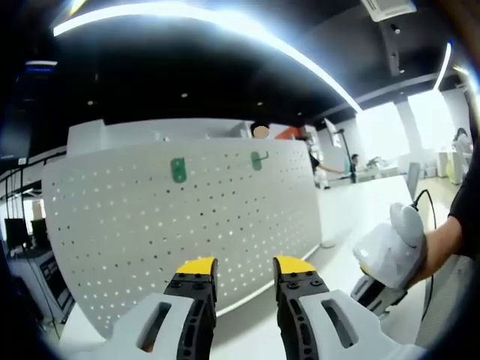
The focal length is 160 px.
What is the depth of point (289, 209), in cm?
41.5
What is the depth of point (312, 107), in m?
3.77
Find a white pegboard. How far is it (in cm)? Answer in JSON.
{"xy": [181, 225], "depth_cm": 25.5}
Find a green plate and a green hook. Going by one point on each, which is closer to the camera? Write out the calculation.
Green plate: at (178, 169), depth ≈ 26.5 cm
Green hook: at (259, 158), depth ≈ 37.6 cm
Compare the depths: 26.5 < 37.6
Closer to the camera: green plate
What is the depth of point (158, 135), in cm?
241.8
